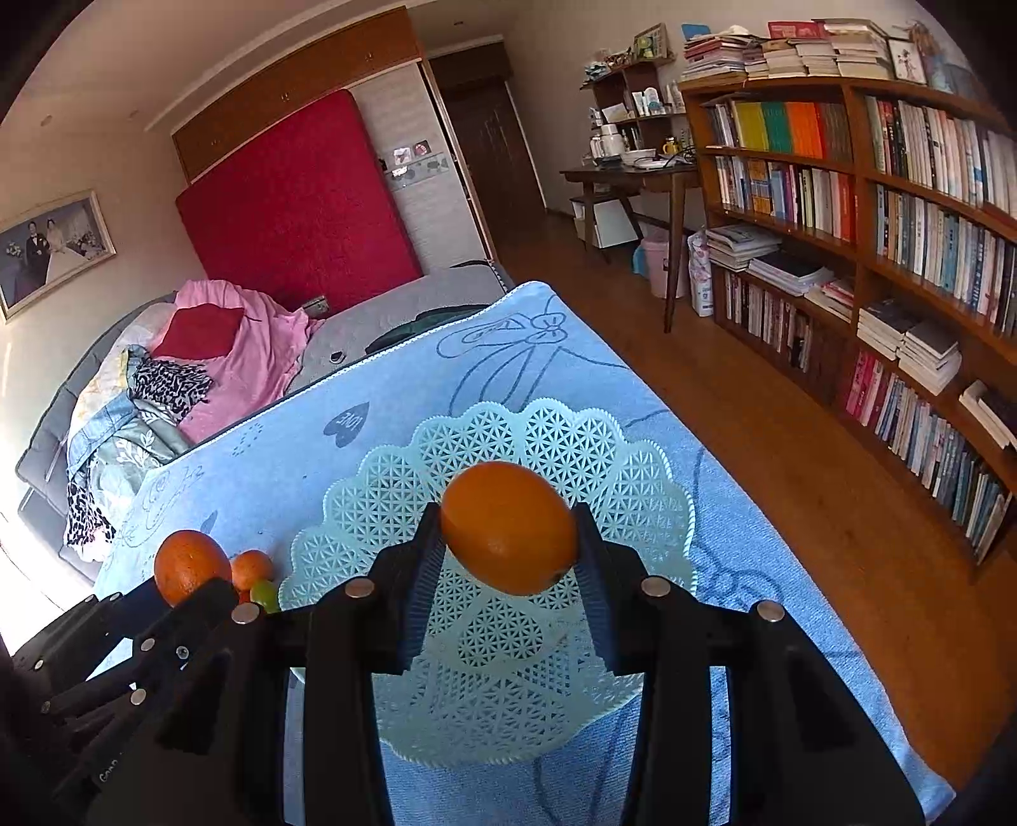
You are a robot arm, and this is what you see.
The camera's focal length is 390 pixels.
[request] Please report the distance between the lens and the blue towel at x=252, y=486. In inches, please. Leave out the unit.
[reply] 15.2
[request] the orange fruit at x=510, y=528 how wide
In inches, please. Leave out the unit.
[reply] 1.7
